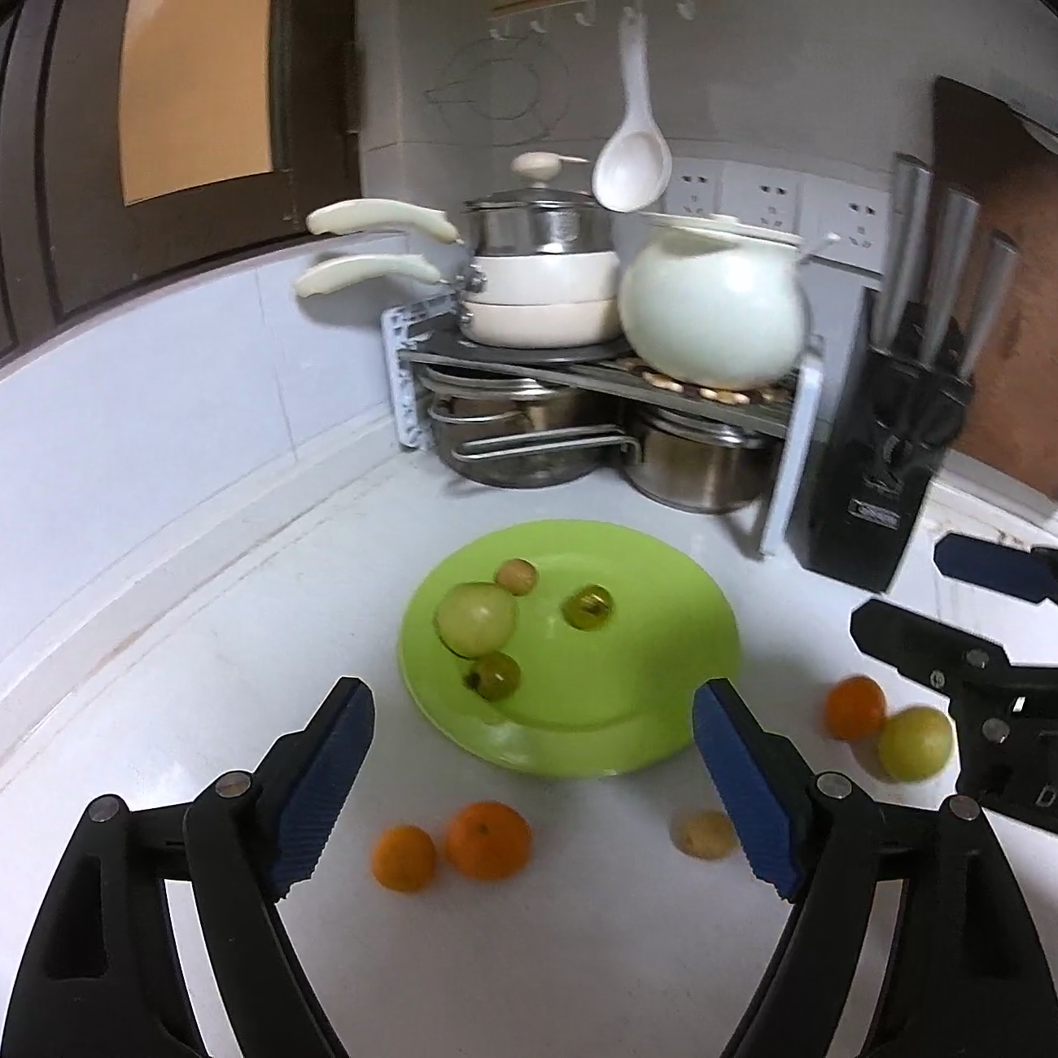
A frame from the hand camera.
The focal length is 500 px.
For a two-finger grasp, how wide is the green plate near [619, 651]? 21.8 cm
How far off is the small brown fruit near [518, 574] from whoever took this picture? 35.0 cm
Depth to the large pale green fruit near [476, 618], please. 29.3 cm
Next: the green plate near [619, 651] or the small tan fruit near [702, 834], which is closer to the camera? The small tan fruit
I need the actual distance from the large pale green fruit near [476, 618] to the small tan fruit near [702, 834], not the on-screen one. 17.5 cm
